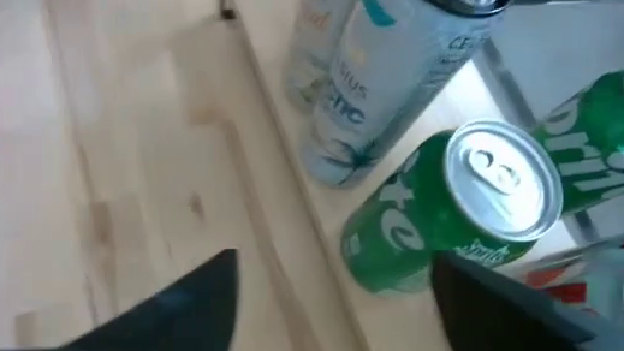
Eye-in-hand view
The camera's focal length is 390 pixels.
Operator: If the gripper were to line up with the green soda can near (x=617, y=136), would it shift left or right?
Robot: right
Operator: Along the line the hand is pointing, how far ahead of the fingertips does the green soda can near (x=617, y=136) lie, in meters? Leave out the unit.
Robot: 0.106
